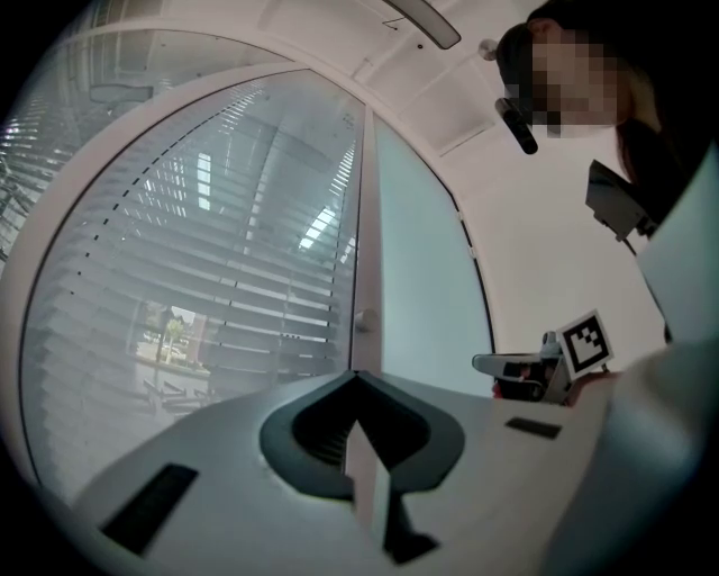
**Question:** Is pixel [393, 269] in excess of 15 centimeters from the lens? Answer yes or no.
**Answer:** yes

**Question:** Is pixel [366, 312] in excess of 44 centimeters from the lens? Answer yes or no.
**Answer:** no

**Question:** Is the knob at pixel [362, 323] in excess of 10 centimeters from the lens? Answer yes or no.
**Answer:** yes

**Question:** Is pixel [490, 267] in excess of 50 centimeters from the lens? Answer yes or no.
**Answer:** yes

**Question:** Is pixel [485, 340] in excess of 140 centimeters from the lens? Answer yes or no.
**Answer:** no

